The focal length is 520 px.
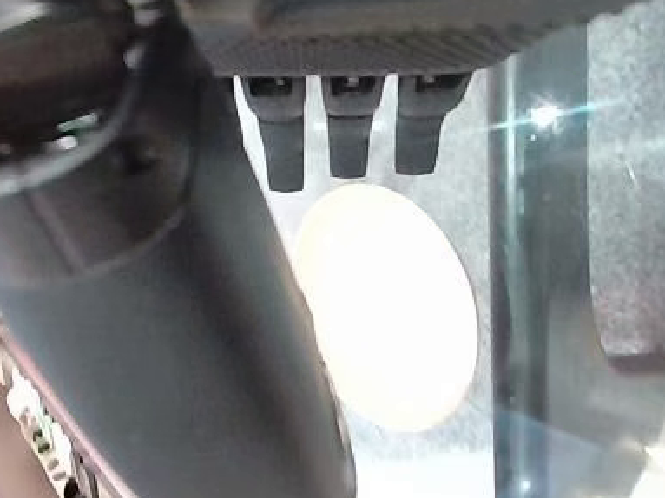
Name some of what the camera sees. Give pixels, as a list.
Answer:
- plate (388,302)

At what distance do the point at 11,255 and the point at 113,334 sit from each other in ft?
0.046

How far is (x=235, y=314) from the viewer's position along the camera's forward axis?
0.066 meters

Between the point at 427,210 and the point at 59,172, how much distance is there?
313 mm

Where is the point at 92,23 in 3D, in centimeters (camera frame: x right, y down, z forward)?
(-2.3, -2.1, 4.7)

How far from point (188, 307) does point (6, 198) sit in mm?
23

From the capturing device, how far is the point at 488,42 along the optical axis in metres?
0.061

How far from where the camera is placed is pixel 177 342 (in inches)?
2.43

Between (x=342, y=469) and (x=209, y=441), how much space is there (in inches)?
1.39

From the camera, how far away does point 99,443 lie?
0.072m

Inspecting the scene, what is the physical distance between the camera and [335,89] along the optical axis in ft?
0.409

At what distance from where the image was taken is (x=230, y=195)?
0.202 feet

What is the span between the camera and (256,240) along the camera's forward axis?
6.8 centimetres

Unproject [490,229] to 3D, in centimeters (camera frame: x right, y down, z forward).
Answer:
(9.2, -1.2, 31.1)

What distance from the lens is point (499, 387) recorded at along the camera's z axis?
1.069 ft
